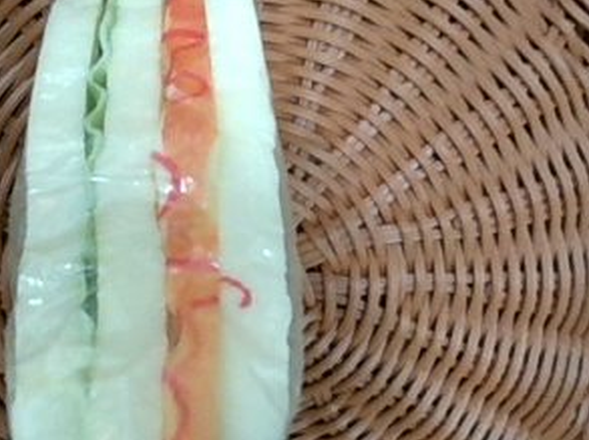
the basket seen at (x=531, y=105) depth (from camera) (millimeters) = 210
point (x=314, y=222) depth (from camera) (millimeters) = 215
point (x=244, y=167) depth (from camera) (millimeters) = 140
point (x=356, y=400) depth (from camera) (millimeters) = 227
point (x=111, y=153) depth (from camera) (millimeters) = 137
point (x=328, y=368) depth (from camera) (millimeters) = 226
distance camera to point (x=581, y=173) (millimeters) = 216
